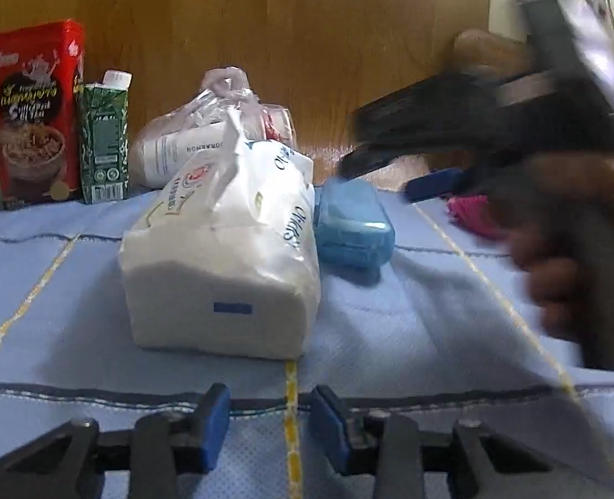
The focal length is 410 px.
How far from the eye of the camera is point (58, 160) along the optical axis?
34.6 centimetres

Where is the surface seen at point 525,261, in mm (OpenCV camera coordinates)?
(98, 3, 166)

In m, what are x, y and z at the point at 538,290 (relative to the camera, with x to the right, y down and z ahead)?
(0.099, 0.015, 0.156)

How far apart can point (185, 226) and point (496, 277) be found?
23.8 centimetres

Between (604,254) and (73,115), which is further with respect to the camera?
(73,115)

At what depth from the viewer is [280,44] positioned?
1.497 feet

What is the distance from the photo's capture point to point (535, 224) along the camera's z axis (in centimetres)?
15.9

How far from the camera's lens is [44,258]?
251 mm

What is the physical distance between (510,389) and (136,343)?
189mm

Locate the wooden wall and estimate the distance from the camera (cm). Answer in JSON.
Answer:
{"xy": [210, 3], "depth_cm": 41.8}

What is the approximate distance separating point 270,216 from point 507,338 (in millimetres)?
156

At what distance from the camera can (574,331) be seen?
146 mm

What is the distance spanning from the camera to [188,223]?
16.3 cm

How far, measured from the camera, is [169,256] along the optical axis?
164 mm

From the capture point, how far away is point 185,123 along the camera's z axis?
1.293 ft

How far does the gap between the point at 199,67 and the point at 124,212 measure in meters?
0.227

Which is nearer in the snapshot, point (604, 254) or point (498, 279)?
point (604, 254)

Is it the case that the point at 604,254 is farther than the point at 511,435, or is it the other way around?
the point at 511,435
